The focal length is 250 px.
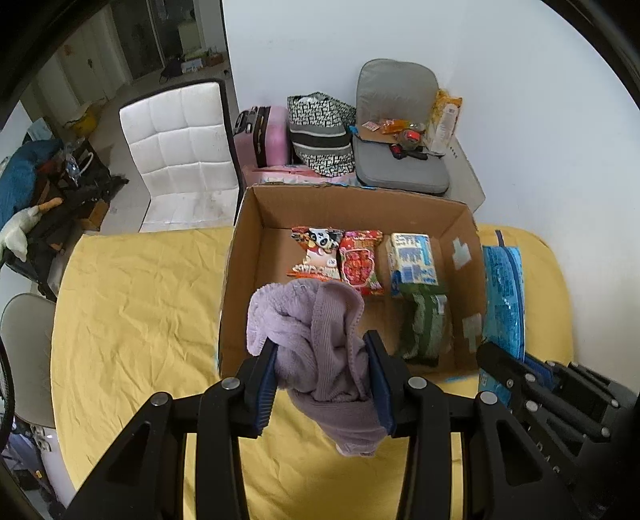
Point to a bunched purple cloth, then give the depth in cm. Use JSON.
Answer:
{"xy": [316, 340], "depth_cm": 8.2}

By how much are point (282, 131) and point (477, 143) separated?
68.0 centimetres

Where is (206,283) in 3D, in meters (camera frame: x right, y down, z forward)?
(-0.164, 0.020, 0.327)

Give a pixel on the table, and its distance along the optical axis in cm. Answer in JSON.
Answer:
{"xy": [140, 300], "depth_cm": 30.5}

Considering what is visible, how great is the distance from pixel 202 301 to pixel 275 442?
0.21m

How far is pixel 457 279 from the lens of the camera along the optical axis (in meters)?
0.32

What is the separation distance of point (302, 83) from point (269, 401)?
3.447 ft

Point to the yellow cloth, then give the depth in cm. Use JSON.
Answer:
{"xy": [132, 320], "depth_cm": 29.1}

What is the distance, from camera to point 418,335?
26.7 cm

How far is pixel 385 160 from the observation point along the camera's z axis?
2.654 ft

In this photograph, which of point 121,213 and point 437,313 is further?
point 121,213

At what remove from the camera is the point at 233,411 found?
6.4 cm

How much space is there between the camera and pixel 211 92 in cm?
43.5

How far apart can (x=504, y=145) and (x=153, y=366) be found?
3.061 ft

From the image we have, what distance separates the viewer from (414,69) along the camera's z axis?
644 millimetres

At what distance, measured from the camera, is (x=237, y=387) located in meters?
0.07

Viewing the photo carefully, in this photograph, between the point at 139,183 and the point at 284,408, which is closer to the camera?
the point at 284,408

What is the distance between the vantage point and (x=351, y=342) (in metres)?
0.09

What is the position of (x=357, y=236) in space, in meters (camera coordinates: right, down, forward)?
(0.051, -0.046, 0.340)

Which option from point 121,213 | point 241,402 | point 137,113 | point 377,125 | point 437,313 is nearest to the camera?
point 241,402
